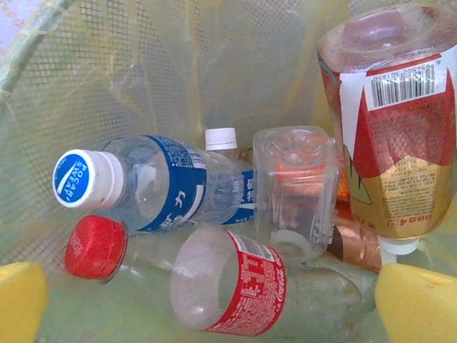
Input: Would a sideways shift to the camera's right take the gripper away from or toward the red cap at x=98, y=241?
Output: Away from.
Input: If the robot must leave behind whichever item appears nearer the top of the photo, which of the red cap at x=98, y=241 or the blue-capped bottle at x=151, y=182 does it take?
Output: The red cap.
